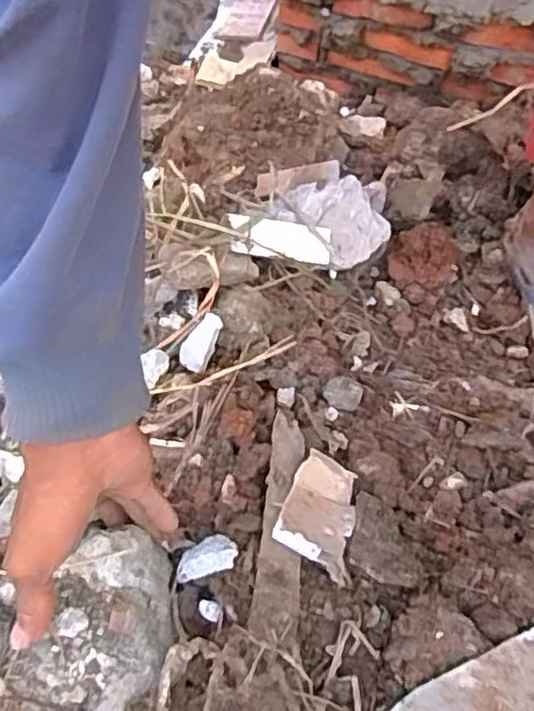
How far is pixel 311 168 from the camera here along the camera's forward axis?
88.0 centimetres

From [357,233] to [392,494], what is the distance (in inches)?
14.39

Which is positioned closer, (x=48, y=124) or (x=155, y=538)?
(x=48, y=124)

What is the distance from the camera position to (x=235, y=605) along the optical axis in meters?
0.464

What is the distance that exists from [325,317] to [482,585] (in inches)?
14.11

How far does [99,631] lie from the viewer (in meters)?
0.419

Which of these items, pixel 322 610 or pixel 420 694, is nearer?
pixel 420 694

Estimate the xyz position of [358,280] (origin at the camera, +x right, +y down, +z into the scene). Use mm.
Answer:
(111, -92, 812)

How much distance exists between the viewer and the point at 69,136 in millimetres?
255

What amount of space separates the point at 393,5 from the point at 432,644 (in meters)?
0.888

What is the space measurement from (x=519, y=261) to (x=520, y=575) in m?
0.469

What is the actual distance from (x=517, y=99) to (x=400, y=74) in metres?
0.215

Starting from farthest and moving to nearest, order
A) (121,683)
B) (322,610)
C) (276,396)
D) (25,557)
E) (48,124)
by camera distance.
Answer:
1. (276,396)
2. (322,610)
3. (121,683)
4. (25,557)
5. (48,124)

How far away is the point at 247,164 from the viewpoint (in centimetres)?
85.0

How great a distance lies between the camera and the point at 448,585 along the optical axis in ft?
1.504

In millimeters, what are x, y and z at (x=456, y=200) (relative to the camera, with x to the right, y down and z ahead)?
(269, -220, 942)

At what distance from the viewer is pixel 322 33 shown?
3.477ft

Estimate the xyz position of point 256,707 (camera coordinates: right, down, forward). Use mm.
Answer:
(-6, 194, 388)

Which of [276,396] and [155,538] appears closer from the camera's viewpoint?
[155,538]

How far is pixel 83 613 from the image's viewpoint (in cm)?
41.7

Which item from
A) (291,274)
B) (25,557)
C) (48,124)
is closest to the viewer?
(48,124)

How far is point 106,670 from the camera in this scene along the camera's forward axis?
16.22 inches

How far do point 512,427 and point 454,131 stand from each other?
595 millimetres
